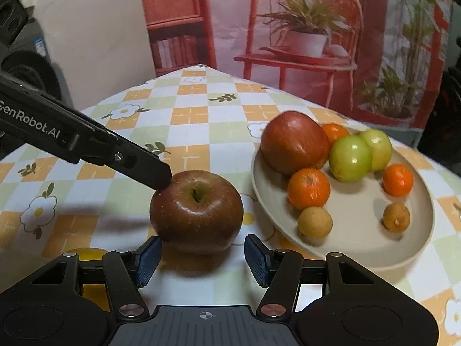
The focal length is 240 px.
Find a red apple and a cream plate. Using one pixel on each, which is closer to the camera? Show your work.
Red apple: at (197, 214), depth ≈ 13.3 cm
Cream plate: at (356, 205), depth ≈ 19.5 cm
Depths: 13.3 < 19.5
Closer to the camera: red apple
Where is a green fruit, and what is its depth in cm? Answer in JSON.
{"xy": [351, 153], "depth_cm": 19.5}
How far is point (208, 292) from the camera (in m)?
0.161
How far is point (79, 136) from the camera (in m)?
0.097
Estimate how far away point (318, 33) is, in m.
0.620
